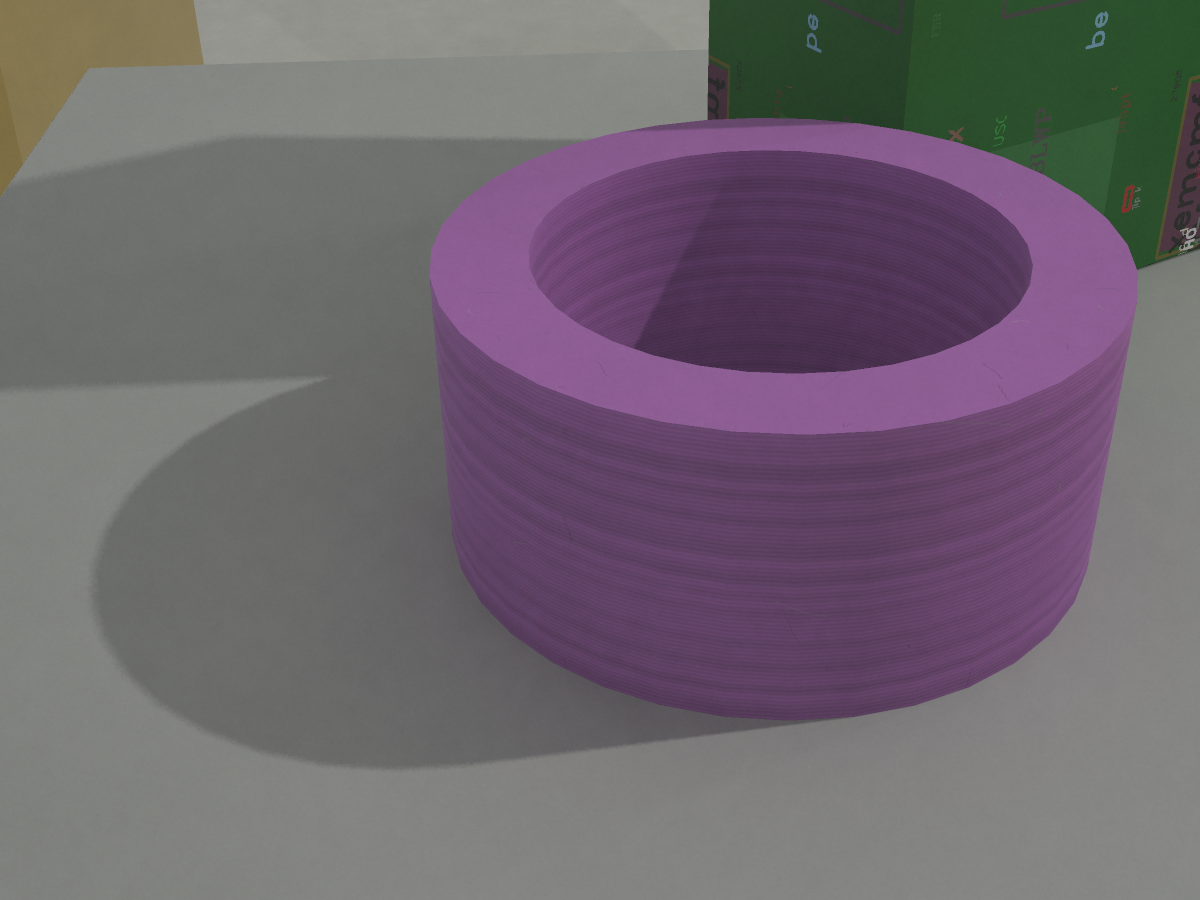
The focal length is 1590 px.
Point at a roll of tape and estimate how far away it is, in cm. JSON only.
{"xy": [778, 478], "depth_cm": 20.2}
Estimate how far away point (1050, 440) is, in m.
0.212
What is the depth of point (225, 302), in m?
0.334
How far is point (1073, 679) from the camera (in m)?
0.230
